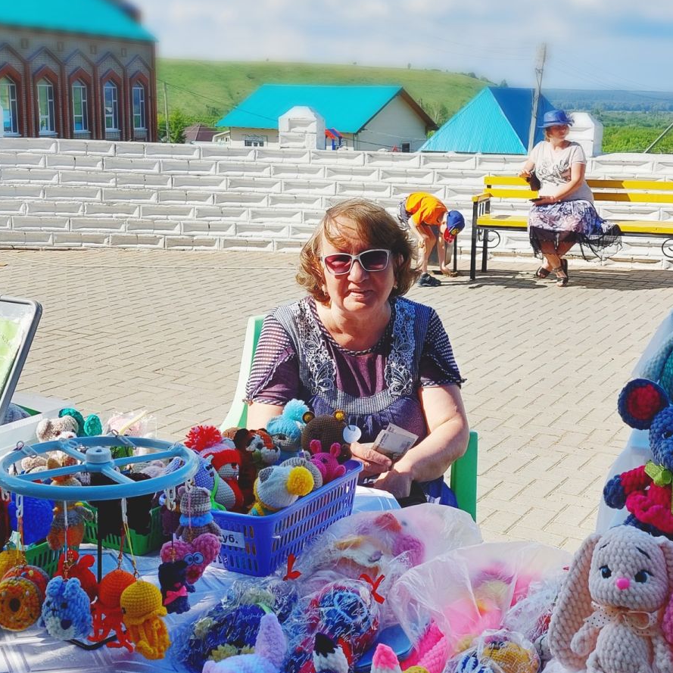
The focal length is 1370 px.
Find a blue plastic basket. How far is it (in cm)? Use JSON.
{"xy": [283, 528], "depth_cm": 222.2}
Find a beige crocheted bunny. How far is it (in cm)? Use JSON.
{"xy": [618, 615], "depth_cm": 167.0}
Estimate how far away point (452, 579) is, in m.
2.121
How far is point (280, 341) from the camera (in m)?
3.087
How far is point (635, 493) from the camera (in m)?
1.870
